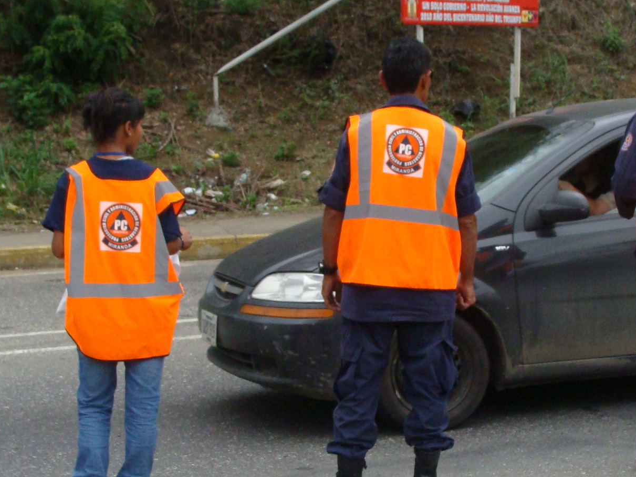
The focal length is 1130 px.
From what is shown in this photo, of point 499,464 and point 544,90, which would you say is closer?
point 499,464

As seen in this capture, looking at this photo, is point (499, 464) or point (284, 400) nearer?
point (499, 464)

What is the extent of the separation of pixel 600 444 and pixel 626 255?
37.1 inches

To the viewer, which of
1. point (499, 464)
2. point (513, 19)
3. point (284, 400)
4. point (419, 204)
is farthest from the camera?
point (513, 19)

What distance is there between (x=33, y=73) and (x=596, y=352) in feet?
38.3

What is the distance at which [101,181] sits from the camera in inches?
166

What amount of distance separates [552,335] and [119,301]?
227 centimetres

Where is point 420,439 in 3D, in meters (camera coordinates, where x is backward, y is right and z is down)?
(-4.40, 0.40, 0.79)

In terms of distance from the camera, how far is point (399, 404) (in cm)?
539

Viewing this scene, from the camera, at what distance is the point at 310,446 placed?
5.42 metres

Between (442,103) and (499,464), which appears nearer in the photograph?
(499,464)

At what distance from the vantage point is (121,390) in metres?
6.59

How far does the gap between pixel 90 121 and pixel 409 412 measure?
1.95 metres

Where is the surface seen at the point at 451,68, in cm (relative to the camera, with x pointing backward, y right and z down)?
(-1726, 203, -258)

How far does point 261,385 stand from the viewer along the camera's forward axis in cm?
573

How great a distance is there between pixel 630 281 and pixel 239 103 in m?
11.4

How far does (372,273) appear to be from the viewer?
424cm

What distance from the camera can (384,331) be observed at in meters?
4.32

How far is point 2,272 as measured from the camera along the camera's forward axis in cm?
1146

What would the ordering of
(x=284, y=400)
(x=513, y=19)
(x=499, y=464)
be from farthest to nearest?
(x=513, y=19) → (x=284, y=400) → (x=499, y=464)

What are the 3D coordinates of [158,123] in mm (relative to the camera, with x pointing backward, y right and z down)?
(-15695, -2172, -1560)

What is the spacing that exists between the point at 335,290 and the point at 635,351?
193cm

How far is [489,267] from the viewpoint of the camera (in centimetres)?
537
